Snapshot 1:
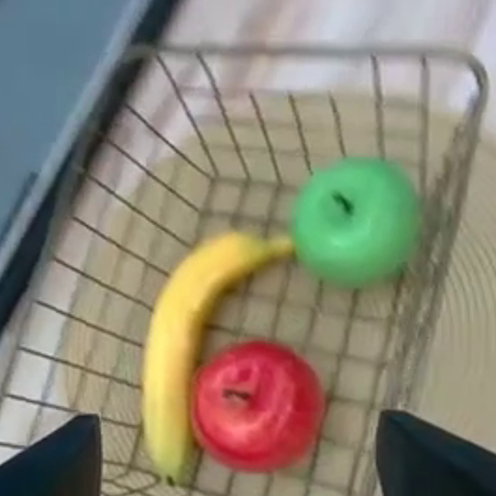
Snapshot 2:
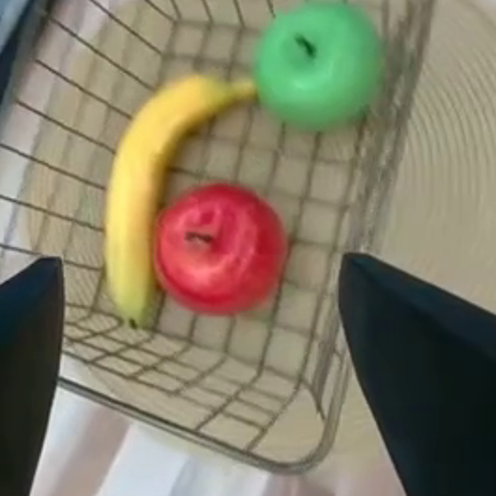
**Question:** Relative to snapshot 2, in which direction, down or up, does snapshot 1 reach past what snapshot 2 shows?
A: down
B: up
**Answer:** B

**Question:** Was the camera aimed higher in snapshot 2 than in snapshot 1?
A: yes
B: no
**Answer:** B

